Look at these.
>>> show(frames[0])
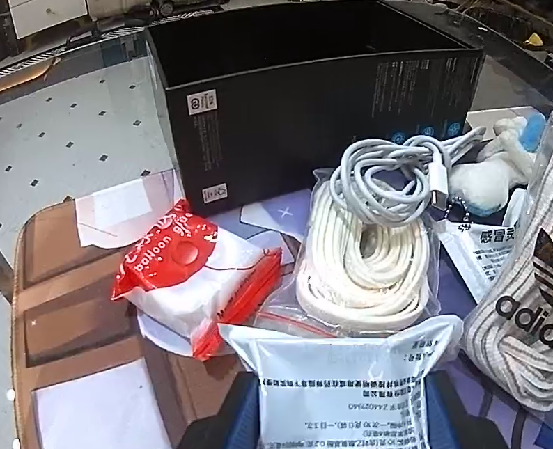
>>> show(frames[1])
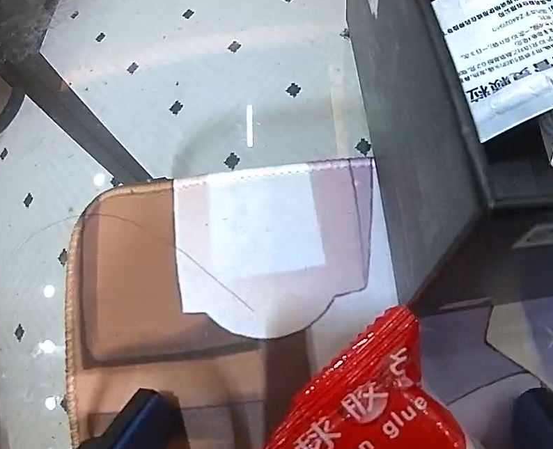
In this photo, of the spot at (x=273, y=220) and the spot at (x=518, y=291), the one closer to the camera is the spot at (x=518, y=291).
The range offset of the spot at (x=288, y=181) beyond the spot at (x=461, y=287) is 51 mm.
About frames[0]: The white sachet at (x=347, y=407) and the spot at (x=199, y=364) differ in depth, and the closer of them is the white sachet at (x=347, y=407).
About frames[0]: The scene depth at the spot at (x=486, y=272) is 180 mm.
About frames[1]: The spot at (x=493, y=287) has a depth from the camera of 82 mm.
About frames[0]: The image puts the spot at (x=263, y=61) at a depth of 293 mm.
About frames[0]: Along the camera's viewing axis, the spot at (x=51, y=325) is 180 mm out.
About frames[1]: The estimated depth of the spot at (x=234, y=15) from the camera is 728 mm.
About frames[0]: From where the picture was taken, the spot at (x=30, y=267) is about 205 mm away.
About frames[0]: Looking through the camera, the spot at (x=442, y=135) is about 246 mm away.
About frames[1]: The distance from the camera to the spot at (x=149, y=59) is 721 mm.
